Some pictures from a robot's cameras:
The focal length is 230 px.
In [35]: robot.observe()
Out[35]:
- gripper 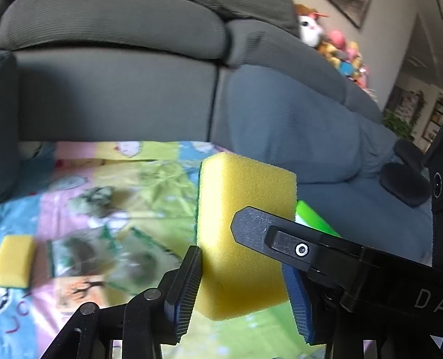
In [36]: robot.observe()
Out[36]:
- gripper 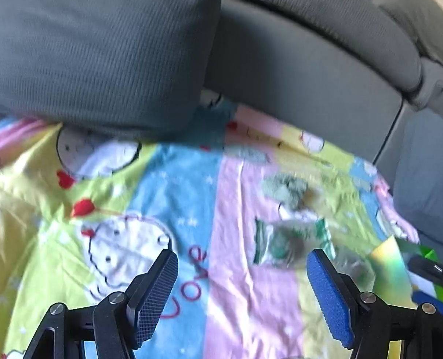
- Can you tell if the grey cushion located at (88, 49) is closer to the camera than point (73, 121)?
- Yes.
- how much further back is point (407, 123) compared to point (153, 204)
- 8.9 inches.
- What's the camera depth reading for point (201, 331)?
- 7.5 inches.
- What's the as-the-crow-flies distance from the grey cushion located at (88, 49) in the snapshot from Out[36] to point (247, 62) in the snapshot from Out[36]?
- 14.0 inches.
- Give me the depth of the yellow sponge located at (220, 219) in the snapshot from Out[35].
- 4.2 inches.
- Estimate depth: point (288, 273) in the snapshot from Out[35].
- 3.4 inches.
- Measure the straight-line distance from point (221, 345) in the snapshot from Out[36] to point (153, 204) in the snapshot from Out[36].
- 7.6 inches.
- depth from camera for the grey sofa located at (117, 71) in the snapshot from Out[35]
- 20.5 inches.
